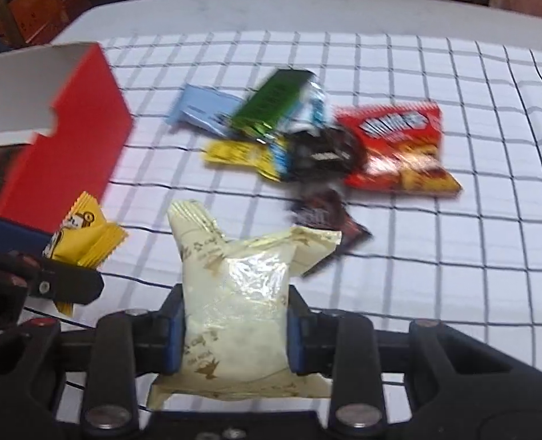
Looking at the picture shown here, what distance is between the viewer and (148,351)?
0.095 meters

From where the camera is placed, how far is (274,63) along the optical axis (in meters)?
0.466

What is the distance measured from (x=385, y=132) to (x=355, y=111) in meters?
0.046

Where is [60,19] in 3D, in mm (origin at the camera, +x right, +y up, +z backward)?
(-1095, 1055, -1875)

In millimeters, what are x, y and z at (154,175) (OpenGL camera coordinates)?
(-108, 41, -384)

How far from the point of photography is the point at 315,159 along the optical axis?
0.322 m

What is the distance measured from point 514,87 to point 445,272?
26.0 centimetres

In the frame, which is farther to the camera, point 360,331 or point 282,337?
point 282,337

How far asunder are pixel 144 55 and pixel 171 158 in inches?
8.09

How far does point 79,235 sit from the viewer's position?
193 millimetres

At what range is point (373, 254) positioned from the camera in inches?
12.46

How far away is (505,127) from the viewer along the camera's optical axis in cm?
37.9

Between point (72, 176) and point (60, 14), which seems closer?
point (72, 176)

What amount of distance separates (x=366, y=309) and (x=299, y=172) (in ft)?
0.372

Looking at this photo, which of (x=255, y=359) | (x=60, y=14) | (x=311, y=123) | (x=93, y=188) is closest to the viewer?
(x=255, y=359)

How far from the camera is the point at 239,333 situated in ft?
0.405

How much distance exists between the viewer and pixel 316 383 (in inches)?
4.85

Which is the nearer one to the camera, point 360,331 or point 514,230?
point 360,331

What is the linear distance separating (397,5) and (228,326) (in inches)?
21.89

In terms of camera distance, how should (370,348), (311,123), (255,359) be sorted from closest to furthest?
(370,348) < (255,359) < (311,123)

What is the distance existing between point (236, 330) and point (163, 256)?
0.222 m

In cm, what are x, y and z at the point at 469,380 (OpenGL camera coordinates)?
(3.5, -2.8, -6.6)

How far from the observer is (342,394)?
66 mm
